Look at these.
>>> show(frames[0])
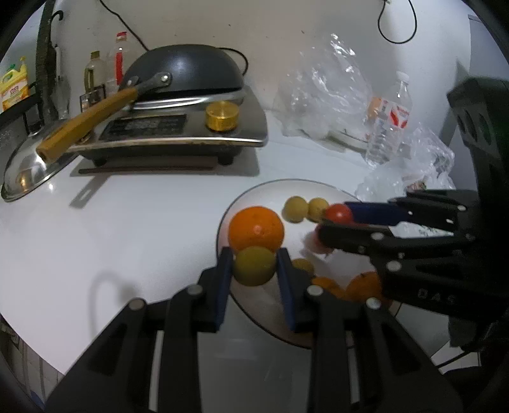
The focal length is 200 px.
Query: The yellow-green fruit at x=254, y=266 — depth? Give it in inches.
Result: 4.1 in.
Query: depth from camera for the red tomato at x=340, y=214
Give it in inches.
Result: 5.4 in.
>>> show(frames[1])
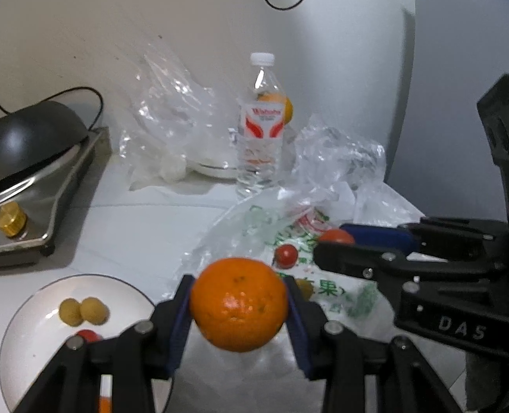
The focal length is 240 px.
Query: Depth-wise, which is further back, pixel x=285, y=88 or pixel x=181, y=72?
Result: Pixel x=285, y=88.
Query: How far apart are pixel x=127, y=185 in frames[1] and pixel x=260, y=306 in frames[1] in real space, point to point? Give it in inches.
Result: 15.9 in.
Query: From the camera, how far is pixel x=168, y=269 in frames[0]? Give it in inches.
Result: 5.9 in.
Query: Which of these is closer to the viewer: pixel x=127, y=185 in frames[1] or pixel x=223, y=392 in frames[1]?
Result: Pixel x=223, y=392 in frames[1].
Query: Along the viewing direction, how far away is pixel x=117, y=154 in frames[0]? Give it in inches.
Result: 9.0 in.
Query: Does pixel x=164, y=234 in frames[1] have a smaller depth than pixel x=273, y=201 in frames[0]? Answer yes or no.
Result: No.
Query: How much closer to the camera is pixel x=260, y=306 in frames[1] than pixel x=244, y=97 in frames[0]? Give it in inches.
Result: 9.5 in.
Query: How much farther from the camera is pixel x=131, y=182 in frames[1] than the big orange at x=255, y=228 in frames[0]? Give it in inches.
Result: 9.9 in.
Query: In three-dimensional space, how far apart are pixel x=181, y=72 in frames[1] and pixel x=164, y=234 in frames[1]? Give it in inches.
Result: 8.8 in.
